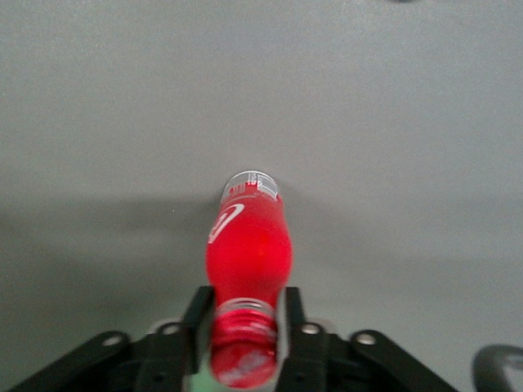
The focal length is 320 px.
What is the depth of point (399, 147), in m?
0.28
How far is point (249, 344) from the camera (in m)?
0.12
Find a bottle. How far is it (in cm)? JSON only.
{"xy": [248, 245], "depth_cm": 15.4}
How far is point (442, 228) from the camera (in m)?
0.30
